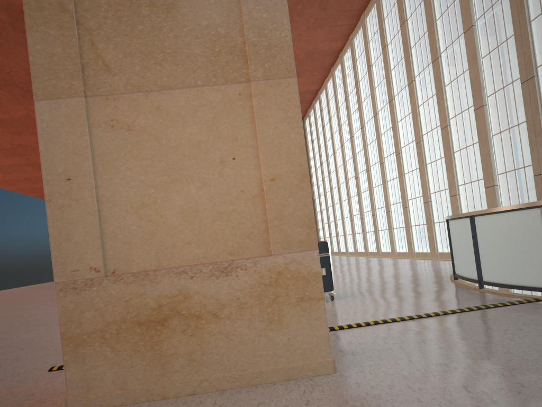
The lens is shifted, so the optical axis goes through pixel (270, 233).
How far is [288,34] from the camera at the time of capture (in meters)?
5.59

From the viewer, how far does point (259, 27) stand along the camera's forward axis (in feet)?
18.2

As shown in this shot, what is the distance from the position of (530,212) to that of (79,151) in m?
7.67

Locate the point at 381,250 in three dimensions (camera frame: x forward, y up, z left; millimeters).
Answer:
(36387, -1295, -8573)

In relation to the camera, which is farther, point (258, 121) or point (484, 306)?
point (484, 306)

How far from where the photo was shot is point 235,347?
17.7 feet

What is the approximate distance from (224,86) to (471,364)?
4220mm

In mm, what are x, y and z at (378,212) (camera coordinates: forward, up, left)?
(36021, 1690, -8284)

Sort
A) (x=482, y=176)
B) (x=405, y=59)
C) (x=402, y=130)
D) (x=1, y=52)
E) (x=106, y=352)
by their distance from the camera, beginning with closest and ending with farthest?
(x=106, y=352)
(x=482, y=176)
(x=405, y=59)
(x=402, y=130)
(x=1, y=52)

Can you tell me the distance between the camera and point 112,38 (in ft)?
17.8

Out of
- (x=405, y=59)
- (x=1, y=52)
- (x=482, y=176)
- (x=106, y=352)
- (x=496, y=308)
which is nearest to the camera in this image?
(x=106, y=352)

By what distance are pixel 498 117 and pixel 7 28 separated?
29.4 metres

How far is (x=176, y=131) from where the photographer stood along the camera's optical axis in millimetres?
5457

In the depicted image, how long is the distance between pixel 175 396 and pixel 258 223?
7.12 ft

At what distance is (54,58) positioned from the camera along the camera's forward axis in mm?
5332

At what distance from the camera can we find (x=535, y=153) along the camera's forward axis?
1726cm

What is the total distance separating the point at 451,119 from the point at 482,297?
1618 cm

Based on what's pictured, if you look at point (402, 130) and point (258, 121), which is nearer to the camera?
point (258, 121)

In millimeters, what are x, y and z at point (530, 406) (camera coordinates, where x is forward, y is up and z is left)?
(3842, -1409, -2130)

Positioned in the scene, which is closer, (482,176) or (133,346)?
(133,346)

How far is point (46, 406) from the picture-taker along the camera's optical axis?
5590 millimetres

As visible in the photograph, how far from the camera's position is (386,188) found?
33257 mm

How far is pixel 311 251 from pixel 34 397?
13.3 feet
